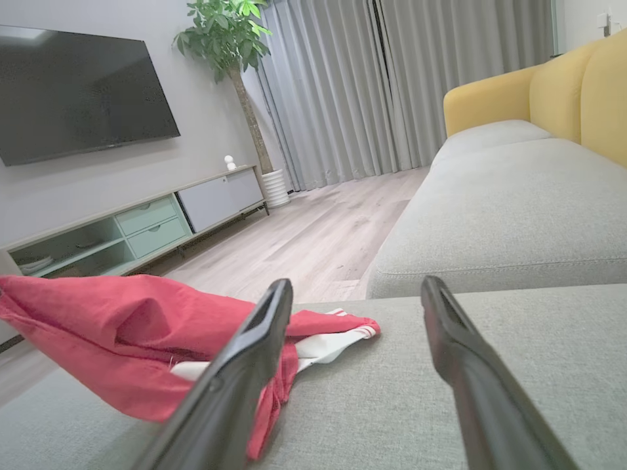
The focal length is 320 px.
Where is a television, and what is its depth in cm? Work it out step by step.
Pixel: (56, 86)
Opposite edges: (46, 30), (69, 154)
Span in the image = sqrt((69 - 46)^2 + (154 - 30)^2) = 126 px
Physical span ≈ 74.8 cm
Depth = focal length * physical span / span in the image = 320 * 74.8 / 126 = 190.0 cm
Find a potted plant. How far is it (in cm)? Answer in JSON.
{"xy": [228, 33], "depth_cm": 279.2}
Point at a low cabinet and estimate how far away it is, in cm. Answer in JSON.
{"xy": [128, 230], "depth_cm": 191.6}
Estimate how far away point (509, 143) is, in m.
1.352
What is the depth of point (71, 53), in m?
1.901
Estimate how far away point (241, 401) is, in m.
0.071
